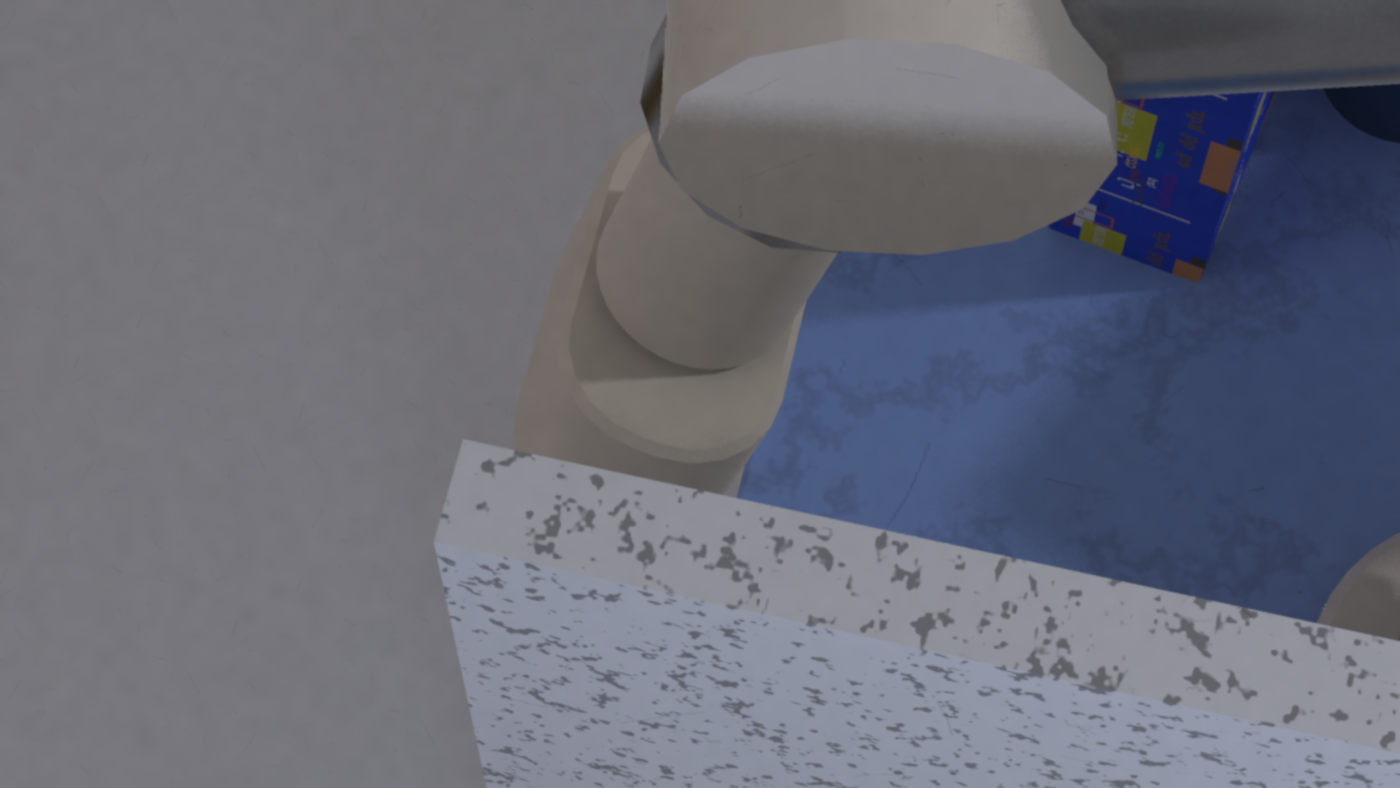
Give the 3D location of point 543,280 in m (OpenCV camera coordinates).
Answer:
(-0.102, -0.074, 2.113)

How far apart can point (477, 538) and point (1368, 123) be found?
636 mm

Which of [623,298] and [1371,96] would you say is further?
[1371,96]

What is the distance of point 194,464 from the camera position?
2062 millimetres

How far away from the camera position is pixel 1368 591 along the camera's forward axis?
40.61 inches

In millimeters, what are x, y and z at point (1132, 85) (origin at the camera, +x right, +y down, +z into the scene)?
(86, -61, 648)

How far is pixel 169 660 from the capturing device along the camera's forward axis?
200.9 cm

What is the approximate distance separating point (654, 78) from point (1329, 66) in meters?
0.158

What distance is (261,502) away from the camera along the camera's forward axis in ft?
6.729

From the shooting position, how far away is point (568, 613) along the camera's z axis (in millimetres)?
586

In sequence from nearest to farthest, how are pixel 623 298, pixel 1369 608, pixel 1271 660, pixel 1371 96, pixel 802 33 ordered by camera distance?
pixel 1271 660
pixel 802 33
pixel 623 298
pixel 1369 608
pixel 1371 96

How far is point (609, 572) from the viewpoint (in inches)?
22.27

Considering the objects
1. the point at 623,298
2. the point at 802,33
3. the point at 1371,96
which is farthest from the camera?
the point at 1371,96

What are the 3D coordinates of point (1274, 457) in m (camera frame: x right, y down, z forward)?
(0.192, 0.021, 1.088)

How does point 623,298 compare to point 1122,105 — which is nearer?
point 623,298

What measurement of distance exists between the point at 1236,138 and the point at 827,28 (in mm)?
427

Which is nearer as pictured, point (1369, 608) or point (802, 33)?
point (802, 33)

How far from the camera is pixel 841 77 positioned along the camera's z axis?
62.8 cm

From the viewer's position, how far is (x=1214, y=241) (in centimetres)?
110.4

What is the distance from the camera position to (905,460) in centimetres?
108.8

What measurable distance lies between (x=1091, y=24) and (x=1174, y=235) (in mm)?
465

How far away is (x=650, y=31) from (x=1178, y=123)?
1.187 meters

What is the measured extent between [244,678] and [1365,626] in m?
1.098
